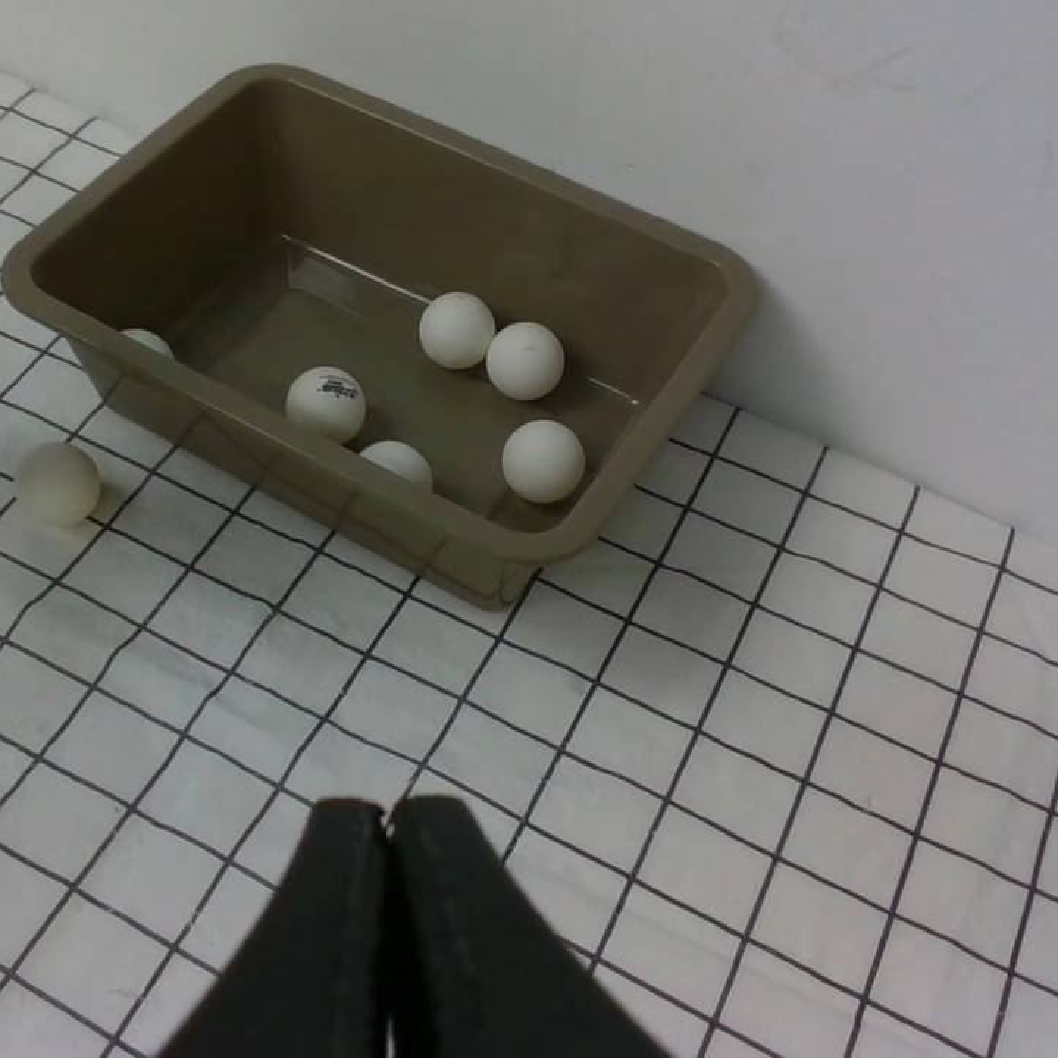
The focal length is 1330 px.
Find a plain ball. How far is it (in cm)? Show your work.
Pixel: (541, 460)
Edges: (514, 490), (572, 432)
Apparent size = √((572 - 514)² + (490 - 432)²) = 82 px
True size ≈ 4.0 cm
Distance from the camera = focal length · true size / apparent size = 1330 · 4.0 / 82 = 64.9 cm
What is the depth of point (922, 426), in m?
0.665
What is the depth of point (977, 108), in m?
0.545
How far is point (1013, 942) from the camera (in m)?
0.537
